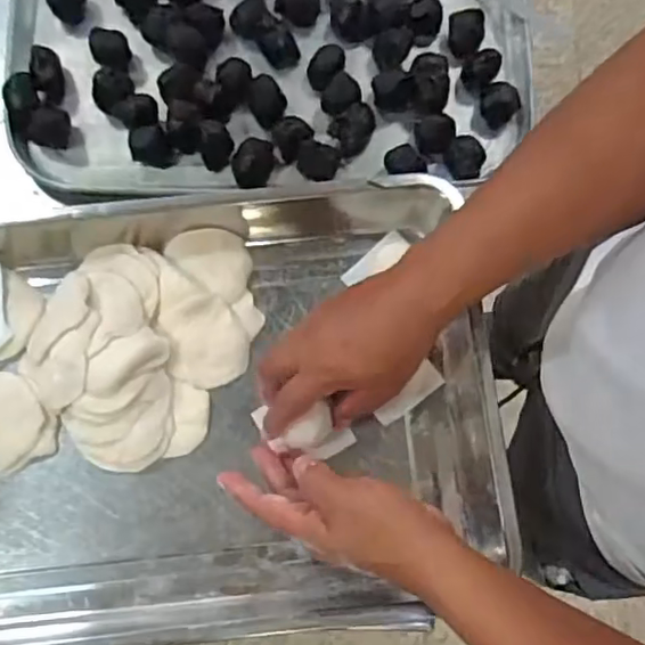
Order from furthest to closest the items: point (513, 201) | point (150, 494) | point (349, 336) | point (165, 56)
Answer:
point (165, 56) > point (150, 494) > point (349, 336) > point (513, 201)

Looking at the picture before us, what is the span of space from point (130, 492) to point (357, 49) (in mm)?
431

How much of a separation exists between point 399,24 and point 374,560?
47.1cm

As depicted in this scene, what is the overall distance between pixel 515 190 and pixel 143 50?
38.3 centimetres

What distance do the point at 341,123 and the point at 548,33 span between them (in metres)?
1.336

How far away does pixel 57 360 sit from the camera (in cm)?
48.9

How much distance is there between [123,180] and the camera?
0.588 meters

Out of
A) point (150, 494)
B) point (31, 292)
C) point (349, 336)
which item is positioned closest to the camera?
point (349, 336)

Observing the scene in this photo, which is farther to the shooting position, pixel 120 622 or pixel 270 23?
pixel 270 23

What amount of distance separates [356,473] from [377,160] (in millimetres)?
282

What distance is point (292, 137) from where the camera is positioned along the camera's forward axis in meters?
0.587

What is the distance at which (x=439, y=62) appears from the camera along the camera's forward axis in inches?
23.55

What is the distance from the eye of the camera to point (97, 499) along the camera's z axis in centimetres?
49.8

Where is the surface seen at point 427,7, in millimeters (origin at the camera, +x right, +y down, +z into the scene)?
(90, -266, 624)

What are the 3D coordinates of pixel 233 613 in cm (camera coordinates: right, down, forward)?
(-6.6, 21.3, 44.3)

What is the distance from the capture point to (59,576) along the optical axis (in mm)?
474

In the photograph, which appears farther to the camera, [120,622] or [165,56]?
[165,56]

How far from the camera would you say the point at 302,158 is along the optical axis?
59.4 cm

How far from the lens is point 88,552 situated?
482 mm

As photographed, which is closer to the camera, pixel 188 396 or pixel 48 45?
pixel 188 396

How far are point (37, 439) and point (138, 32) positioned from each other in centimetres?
36.8

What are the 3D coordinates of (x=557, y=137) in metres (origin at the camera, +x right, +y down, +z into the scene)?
(0.133, -0.101, 0.396)

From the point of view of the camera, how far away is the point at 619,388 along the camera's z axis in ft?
1.174
